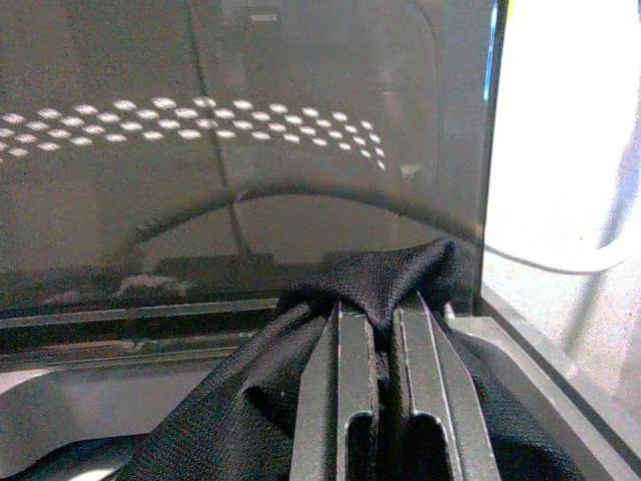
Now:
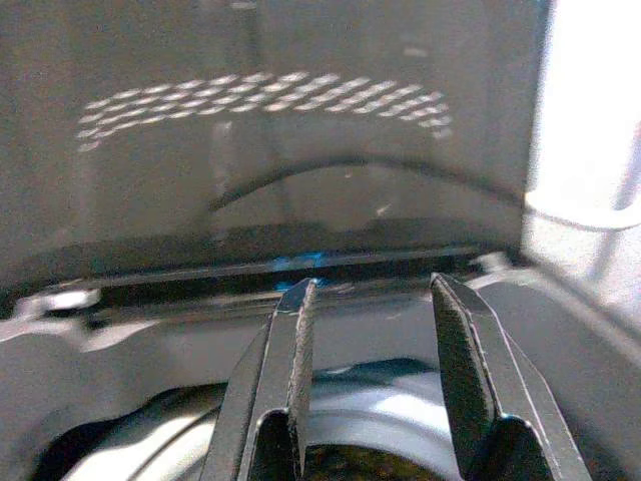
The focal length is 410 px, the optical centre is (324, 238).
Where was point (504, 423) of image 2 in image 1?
on the gripper
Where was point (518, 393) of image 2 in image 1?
on the gripper
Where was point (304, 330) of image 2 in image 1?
on the gripper
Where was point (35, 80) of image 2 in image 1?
out of view
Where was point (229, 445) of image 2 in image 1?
on the gripper
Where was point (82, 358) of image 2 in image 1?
out of view
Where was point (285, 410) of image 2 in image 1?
on the gripper
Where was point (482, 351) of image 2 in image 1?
on the gripper
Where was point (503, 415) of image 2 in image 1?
on the gripper
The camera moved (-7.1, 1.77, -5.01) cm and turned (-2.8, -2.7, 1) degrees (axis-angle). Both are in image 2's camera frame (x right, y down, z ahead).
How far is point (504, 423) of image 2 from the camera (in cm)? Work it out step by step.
In image 1: it moves with the camera, so can't triangulate
Estimated depth ≈ 6.7 cm
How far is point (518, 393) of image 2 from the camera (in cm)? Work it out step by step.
In image 1: it moves with the camera, so can't triangulate
Estimated depth ≈ 7.0 cm
